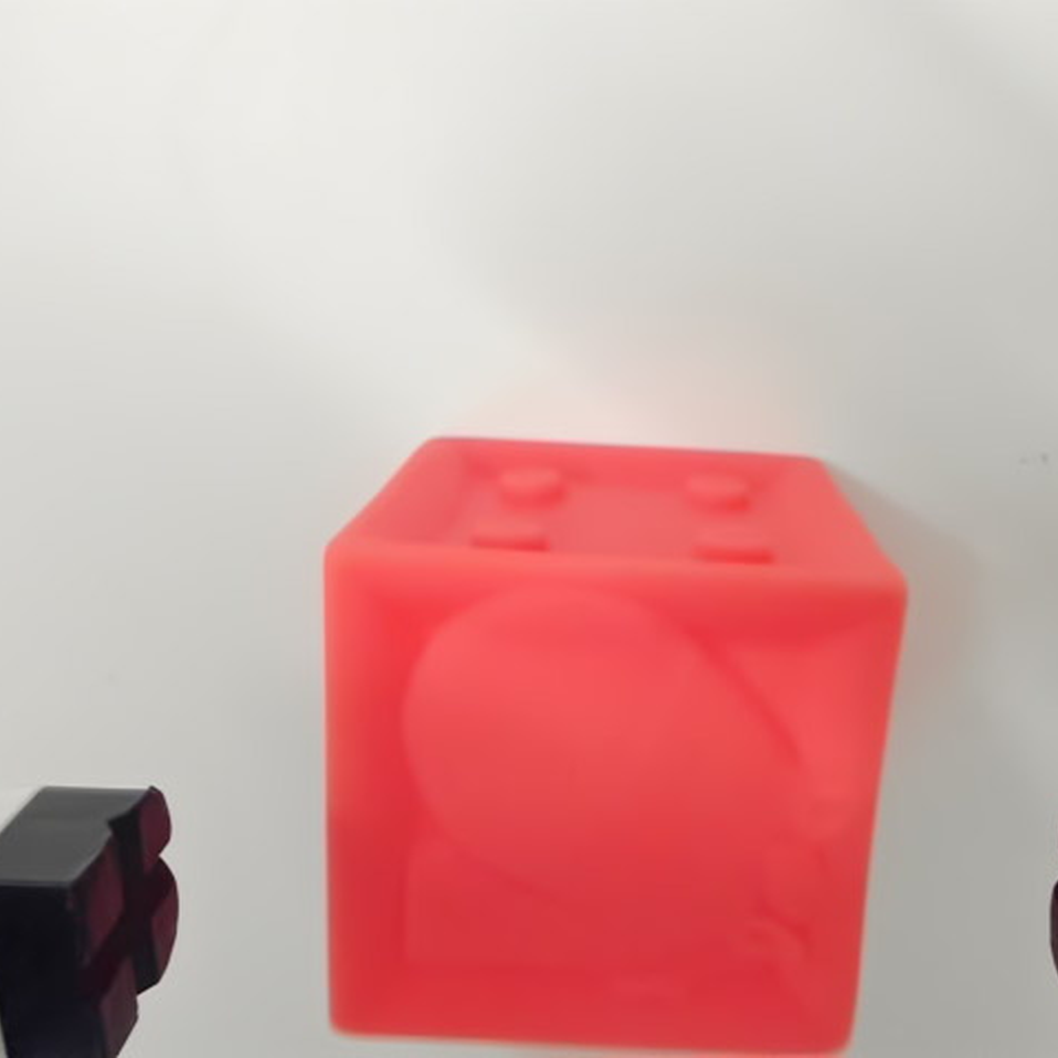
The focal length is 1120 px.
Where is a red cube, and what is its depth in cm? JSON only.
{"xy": [612, 659], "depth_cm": 10.5}
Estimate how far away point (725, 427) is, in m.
0.153
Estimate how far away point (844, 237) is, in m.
0.146
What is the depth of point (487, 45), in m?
0.139
